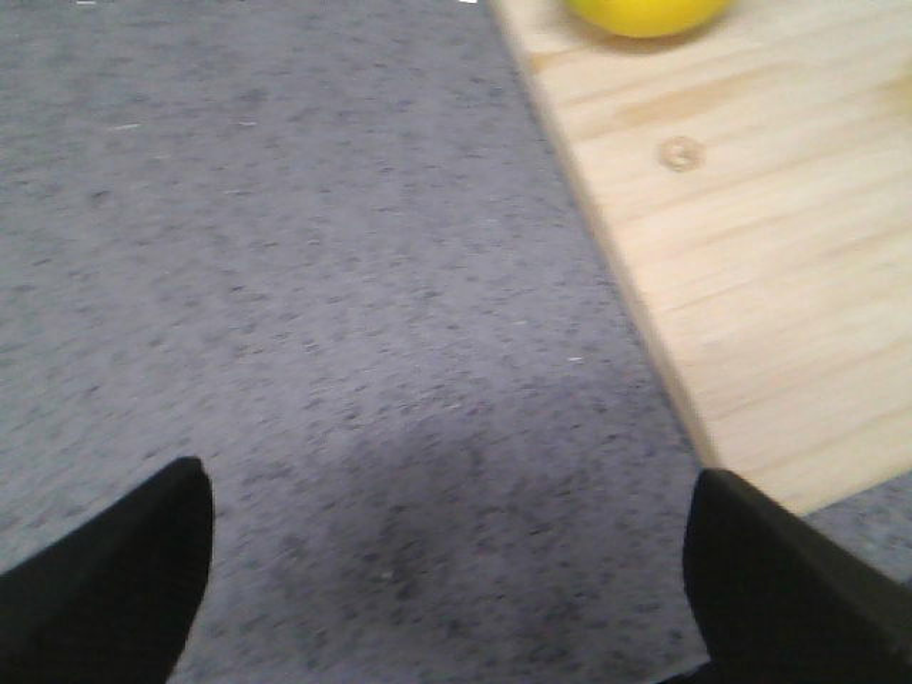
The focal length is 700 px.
Operator: How do I get my jaws over to the lemon at x=660, y=24? Need all three directions. Reply in plain English.
Robot: You'd move 82 mm to the right, 80 mm up and 197 mm forward.
